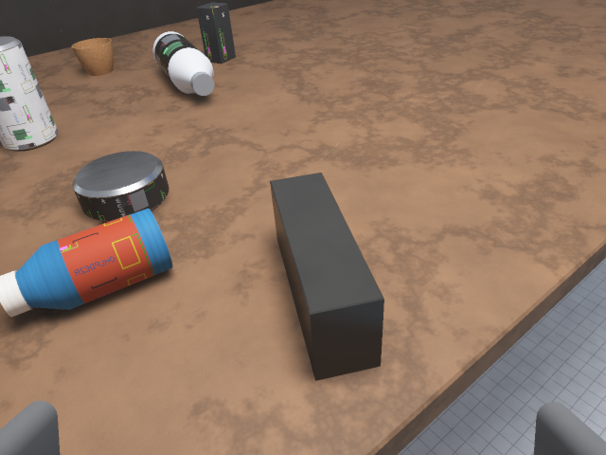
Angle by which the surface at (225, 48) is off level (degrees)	90°
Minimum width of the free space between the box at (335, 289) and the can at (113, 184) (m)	0.133 m
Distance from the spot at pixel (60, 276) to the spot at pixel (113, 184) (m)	0.129 m
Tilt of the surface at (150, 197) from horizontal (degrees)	90°
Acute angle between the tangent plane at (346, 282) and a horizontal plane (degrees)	0°
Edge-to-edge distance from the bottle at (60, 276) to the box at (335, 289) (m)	0.085 m
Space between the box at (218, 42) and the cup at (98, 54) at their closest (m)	0.154 m
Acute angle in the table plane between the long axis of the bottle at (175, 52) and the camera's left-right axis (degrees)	64°
